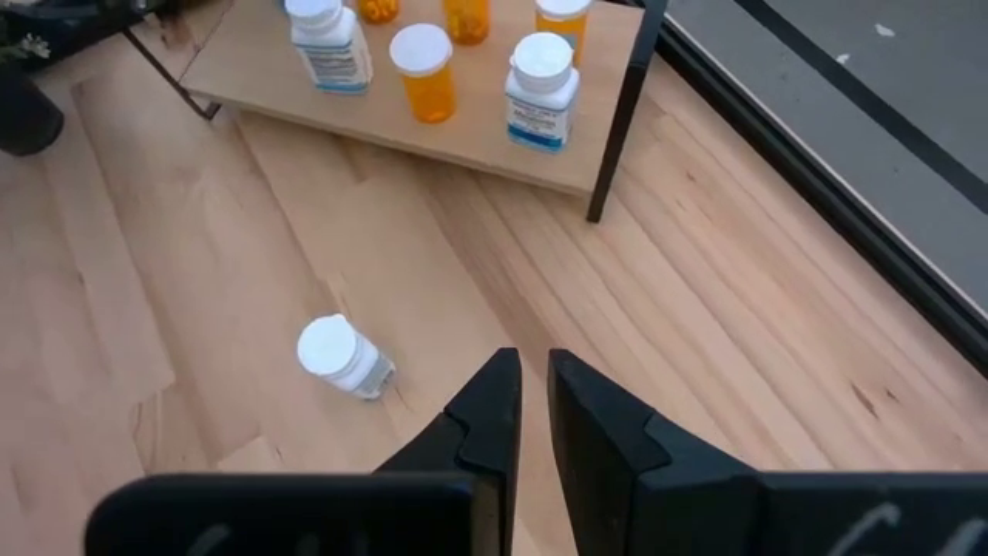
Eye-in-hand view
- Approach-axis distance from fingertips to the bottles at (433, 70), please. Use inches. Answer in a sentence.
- Moving straight along its axis, the tool tip reaches the level of the bottles at (433, 70) after 11.8 in.
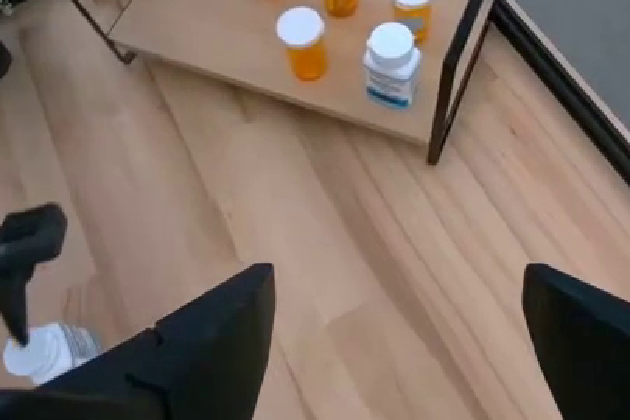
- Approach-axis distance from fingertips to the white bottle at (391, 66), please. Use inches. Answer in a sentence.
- Moving straight along its axis, the tool tip reaches the level of the white bottle at (391, 66) after 14.6 in.
